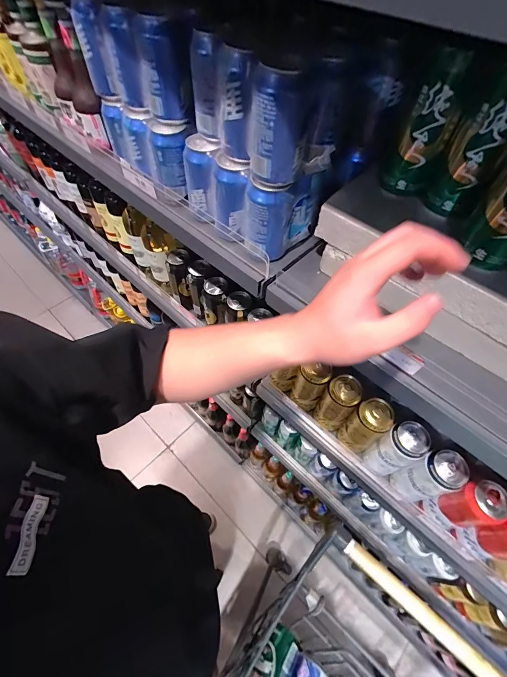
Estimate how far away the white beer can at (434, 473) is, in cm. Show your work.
Opposite edges: (392, 488), (467, 463)
Real span ≈ 14.3 cm
Span in the image = √((467 - 392)² + (488 - 463)²) = 79 px
Focal length ≈ 310 px
Depth = focal length · real span / span in the image = 310 · 14.3 / 79 = 56.1 cm
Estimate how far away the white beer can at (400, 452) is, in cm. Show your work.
Opposite edges: (371, 472), (425, 428)
Real span ≈ 13.0 cm
Span in the image = √((425 - 371)² + (472 - 428)²) = 70 px
Depth = focal length · real span / span in the image = 310 · 13.0 / 70 = 57.6 cm
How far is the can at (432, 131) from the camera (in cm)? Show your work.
Opposite edges: (463, 49), (396, 195)
Real span ≈ 18.9 cm
Span in the image = √((463 - 396)² + (195 - 49)²) = 161 px
Depth = focal length · real span / span in the image = 310 · 18.9 / 161 = 36.4 cm
